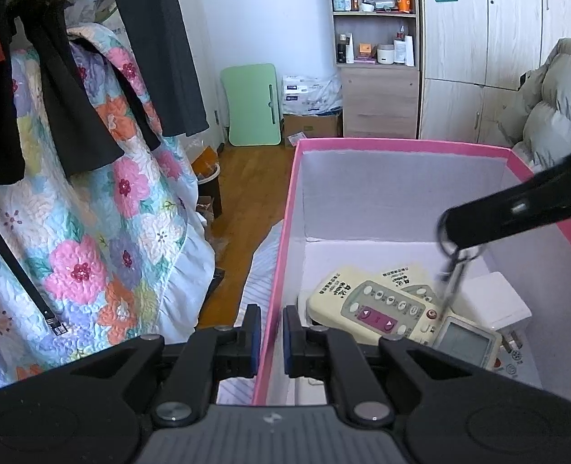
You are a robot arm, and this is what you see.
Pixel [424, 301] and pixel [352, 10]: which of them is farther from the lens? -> pixel [352, 10]
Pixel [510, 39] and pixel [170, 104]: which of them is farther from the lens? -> pixel [510, 39]
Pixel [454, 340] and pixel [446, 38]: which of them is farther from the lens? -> pixel [446, 38]
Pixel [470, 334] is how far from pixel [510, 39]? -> 196.3 cm
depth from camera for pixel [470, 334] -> 19.9 cm
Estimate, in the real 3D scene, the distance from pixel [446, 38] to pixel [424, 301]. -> 180.9 cm
